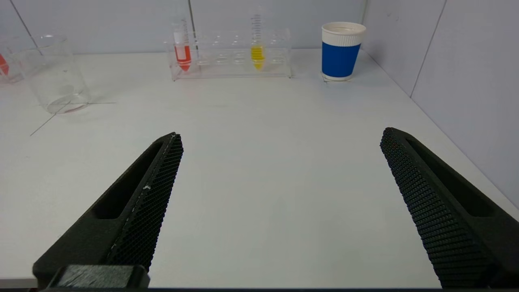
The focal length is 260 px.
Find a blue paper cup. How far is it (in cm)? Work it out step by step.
Position in the image: (343, 33)
Edge pixels: (343, 80), (344, 22)
Apparent span = √((344 − 343)² + (80 − 22)²) = 58 px
Actual span ≈ 10.6 cm
Depth = focal length × actual span / apparent span = 260 × 10.6 / 58 = 47.5 cm
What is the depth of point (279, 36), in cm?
62.5
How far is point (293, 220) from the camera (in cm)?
25.8
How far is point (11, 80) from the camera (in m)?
0.534
